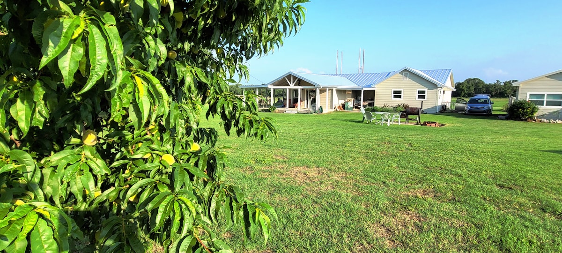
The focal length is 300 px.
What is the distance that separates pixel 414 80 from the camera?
25641 mm

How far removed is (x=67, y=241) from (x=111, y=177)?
51 centimetres

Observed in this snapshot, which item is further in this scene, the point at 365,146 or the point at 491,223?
the point at 365,146

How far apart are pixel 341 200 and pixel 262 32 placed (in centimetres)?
367

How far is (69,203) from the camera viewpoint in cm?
148

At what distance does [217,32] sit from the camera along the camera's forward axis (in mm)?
1700

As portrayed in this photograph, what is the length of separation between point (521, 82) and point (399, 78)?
8.70 metres

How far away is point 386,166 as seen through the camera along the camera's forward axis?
22.7ft

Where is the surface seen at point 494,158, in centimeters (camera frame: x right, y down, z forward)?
(559, 83, 777)

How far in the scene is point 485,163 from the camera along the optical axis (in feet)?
23.6

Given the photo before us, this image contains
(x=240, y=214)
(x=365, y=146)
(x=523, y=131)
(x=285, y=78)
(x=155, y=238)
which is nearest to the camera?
(x=240, y=214)

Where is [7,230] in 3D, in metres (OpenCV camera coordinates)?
(-0.73, 0.28, 0.79)

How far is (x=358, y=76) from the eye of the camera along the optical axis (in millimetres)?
32125

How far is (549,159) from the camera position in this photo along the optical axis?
7.52 meters

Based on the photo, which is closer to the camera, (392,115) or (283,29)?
(283,29)

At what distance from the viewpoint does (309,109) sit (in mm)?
25484

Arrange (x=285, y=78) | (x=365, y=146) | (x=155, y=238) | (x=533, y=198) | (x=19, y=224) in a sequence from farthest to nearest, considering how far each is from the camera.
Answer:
(x=285, y=78) → (x=365, y=146) → (x=533, y=198) → (x=155, y=238) → (x=19, y=224)

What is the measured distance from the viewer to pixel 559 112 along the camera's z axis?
18719 mm

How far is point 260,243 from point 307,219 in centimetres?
86

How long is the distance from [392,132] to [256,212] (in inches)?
470

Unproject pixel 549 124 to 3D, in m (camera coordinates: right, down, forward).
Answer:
(15.04, -0.09, 16.59)

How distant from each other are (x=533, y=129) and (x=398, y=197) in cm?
1388

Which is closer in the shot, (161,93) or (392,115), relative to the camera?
(161,93)
